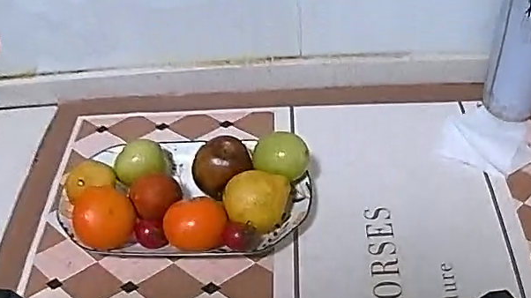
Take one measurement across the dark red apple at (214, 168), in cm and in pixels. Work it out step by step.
Actual span ≈ 6.5 cm
Edge pixels: (196, 185), (243, 142)
Span in pixels = √((243 - 196)² + (185 - 142)²) = 64 px
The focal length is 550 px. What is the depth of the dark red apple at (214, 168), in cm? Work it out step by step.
Depth = focal length · actual span / span in pixels = 550 · 6.5 / 64 = 55.9 cm
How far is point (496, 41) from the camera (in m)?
0.613
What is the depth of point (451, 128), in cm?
62.5
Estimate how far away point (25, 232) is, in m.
0.580
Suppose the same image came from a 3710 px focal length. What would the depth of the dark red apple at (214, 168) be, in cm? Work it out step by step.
Depth = focal length · actual span / span in pixels = 3710 · 6.5 / 64 = 376.8 cm
